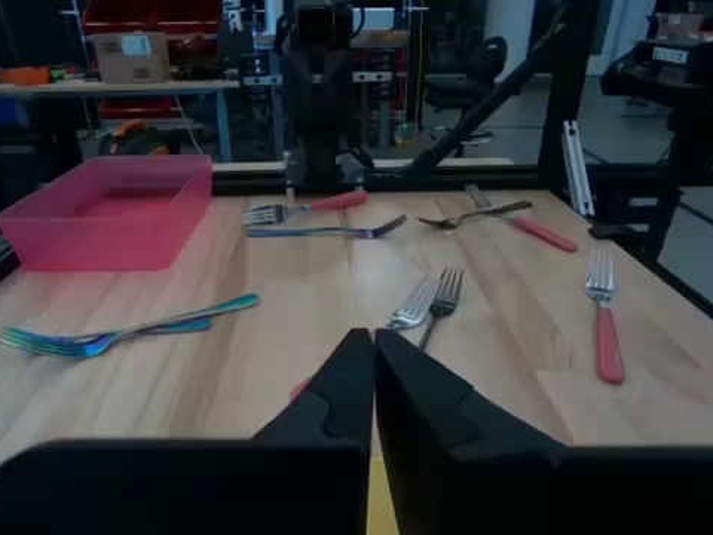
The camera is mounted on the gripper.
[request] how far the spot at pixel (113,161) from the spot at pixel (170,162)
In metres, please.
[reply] 0.087 m.
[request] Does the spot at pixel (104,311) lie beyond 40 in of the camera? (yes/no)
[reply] No.
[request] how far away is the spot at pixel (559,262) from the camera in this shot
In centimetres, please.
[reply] 55.7 cm.
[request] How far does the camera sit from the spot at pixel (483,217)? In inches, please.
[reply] 26.5 in.
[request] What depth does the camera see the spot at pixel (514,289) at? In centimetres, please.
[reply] 50.6 cm.
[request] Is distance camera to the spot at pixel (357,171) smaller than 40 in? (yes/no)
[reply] Yes.
